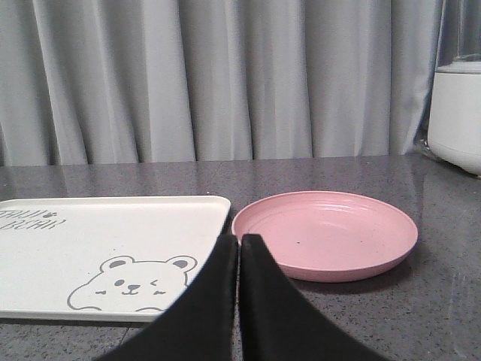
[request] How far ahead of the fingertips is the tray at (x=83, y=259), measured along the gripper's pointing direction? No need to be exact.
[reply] Around 26cm
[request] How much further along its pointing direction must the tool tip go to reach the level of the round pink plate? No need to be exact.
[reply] Around 27cm
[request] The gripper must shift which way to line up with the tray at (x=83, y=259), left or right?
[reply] Left
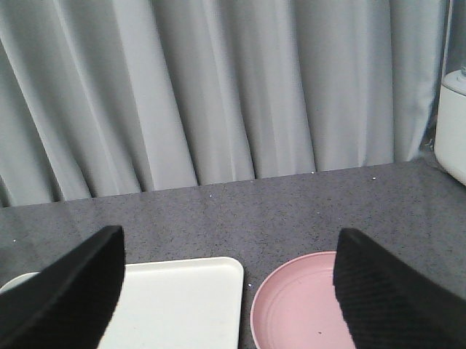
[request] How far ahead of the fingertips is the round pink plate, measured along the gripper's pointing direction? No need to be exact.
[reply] Around 24cm
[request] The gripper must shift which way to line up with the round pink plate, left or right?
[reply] Right
